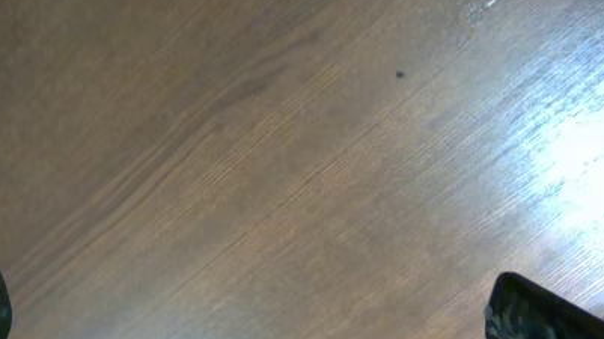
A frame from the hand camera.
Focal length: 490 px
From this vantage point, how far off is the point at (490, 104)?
Depth: 35.4 cm.

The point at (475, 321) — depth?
40.9 cm from the camera.

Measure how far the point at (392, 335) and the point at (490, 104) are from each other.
It's about 19.5 cm.

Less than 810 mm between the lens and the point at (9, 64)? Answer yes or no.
Yes

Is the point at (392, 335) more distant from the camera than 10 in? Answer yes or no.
Yes

